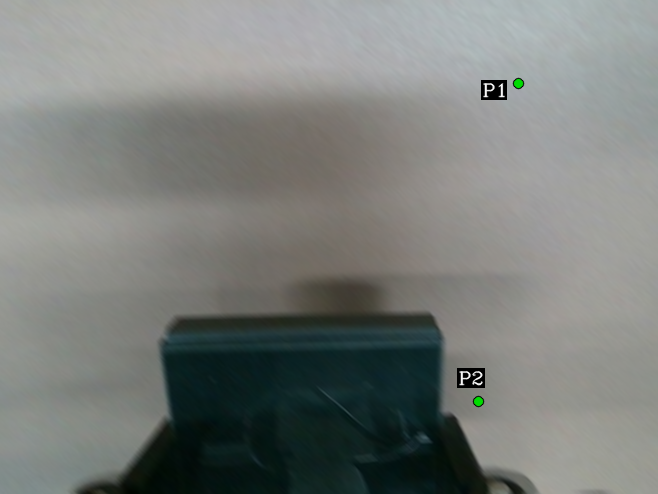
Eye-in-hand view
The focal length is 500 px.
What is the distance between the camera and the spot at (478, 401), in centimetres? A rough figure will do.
18
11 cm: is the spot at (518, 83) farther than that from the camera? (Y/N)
Y
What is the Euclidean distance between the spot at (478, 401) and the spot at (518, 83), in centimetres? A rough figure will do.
11
